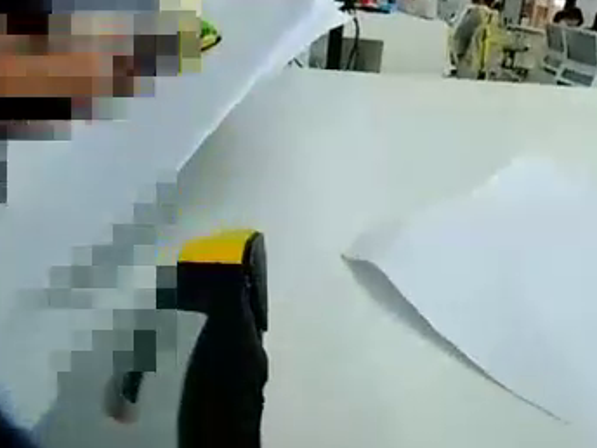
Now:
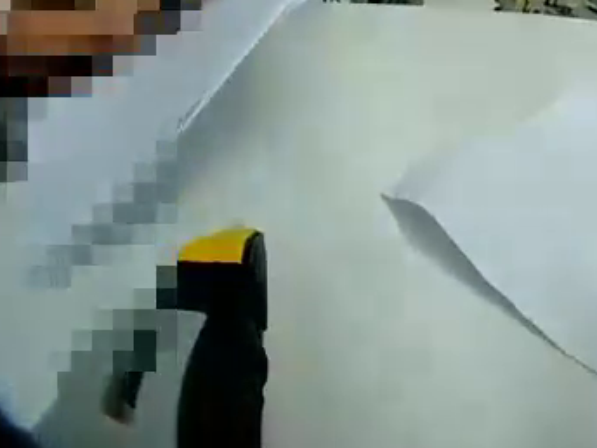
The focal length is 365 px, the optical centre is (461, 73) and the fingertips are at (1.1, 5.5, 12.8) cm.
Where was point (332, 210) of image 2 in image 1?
[296, 267]
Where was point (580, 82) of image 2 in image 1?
[534, 147]
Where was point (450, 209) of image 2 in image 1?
[409, 270]
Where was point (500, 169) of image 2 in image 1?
[451, 233]
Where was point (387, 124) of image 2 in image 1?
[346, 190]
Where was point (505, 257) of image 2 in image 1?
[460, 314]
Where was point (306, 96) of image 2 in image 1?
[271, 161]
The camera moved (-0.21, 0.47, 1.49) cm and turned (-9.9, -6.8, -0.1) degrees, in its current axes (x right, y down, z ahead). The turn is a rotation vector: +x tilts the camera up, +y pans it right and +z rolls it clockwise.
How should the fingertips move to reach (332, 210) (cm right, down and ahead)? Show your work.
Match in image 1: (296, 267)
Lens distortion: too large to triangulate
Depth by eye ≈ 15.1 cm
Right of the camera ≈ -5.9 cm
Down from the camera ≈ 6.3 cm
Offset = (right, down, depth) - fingertips = (-5.9, 6.3, 15.1) - (1.1, 5.5, 12.8) = (-7.0, 0.8, 2.3) cm
Between the fingers? no
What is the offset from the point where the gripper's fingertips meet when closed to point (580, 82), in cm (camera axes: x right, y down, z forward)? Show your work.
Match in image 1: (534, 147)
Lens distortion: small
Without the rotation = (534, 147) rotated by (9.9, 6.8, 0.1) degrees = (578, 84)
Parallax in x = 578 - 580 = -2 px, too small to triangulate
Depth by eye ≈ 35.9 cm
Right of the camera ≈ 12.2 cm
Down from the camera ≈ 0.9 cm
Offset = (right, down, depth) - fingertips = (12.2, 0.9, 35.9) - (1.1, 5.5, 12.8) = (11.1, -4.6, 23.1) cm
Between the fingers? no
